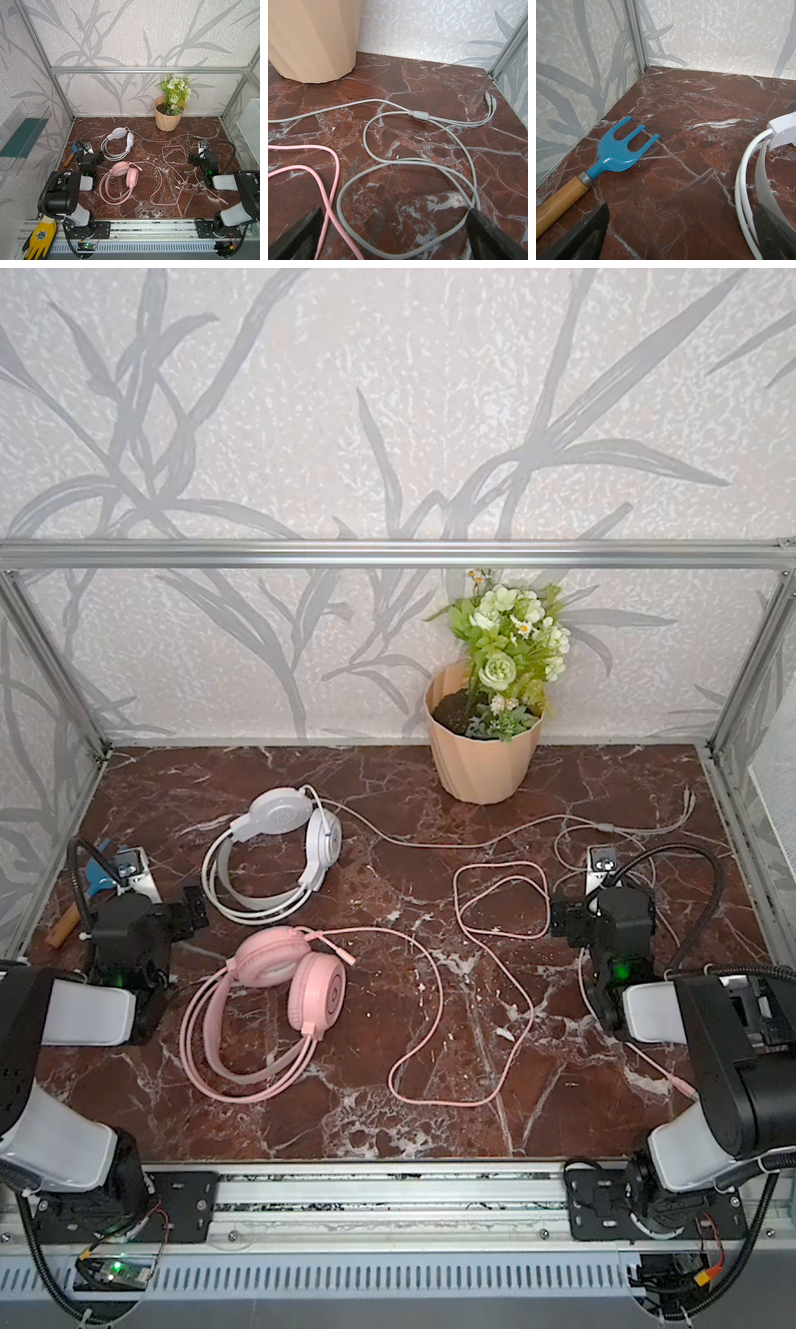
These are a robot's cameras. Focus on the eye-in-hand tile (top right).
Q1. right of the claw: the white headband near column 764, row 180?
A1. yes

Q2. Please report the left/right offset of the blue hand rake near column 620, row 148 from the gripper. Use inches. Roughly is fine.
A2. left by 3 inches

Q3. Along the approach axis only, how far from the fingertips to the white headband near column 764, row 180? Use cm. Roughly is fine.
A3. 5 centimetres

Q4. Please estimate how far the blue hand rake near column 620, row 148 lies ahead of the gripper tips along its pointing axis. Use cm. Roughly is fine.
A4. 11 centimetres

